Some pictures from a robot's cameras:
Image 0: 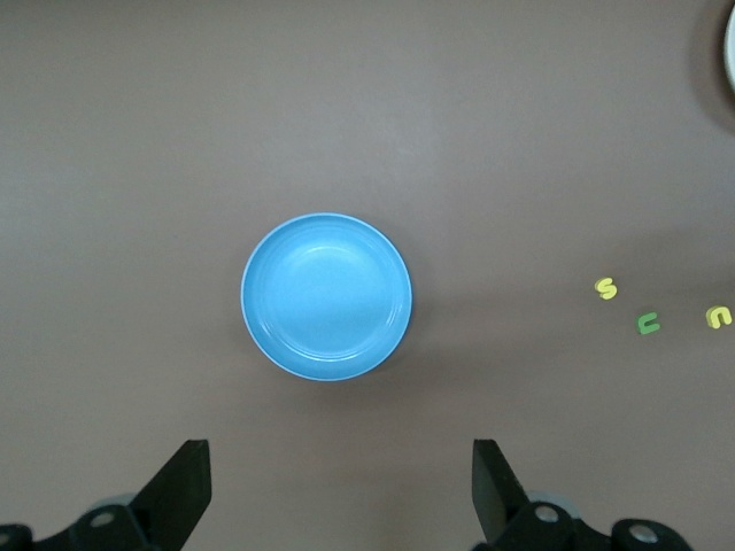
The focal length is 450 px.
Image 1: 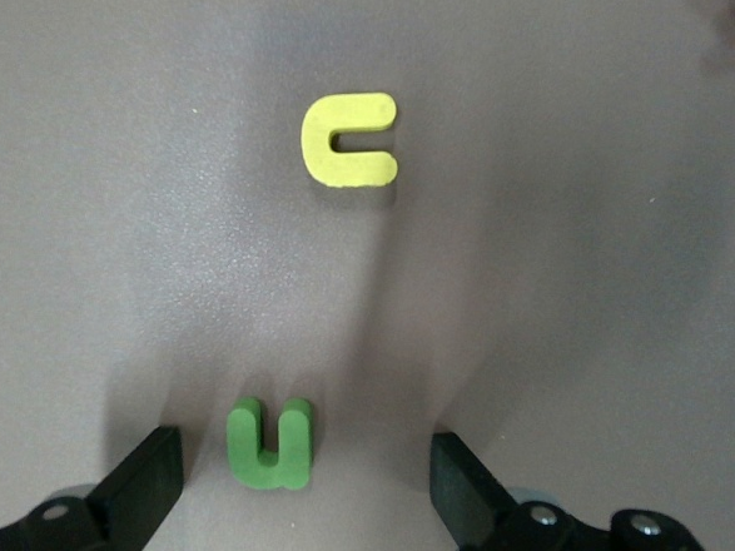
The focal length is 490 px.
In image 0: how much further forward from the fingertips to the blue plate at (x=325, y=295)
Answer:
37.1cm
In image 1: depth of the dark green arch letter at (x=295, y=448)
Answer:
13.6cm
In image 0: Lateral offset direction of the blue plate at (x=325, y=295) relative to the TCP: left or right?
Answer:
left
